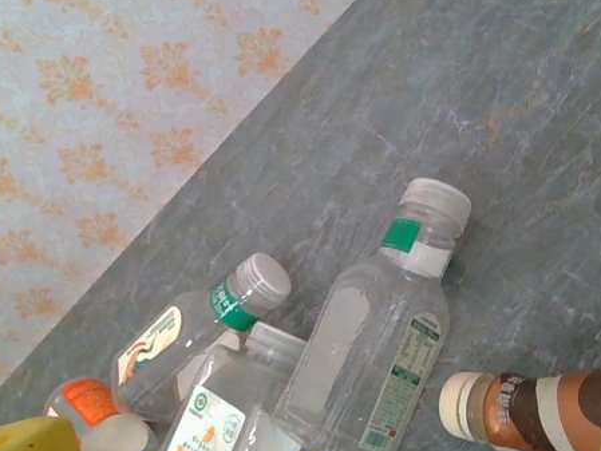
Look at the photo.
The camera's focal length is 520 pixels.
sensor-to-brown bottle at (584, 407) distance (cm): 18.4
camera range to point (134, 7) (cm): 49.7
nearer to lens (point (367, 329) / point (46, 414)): point (367, 329)
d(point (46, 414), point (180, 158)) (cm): 29.2
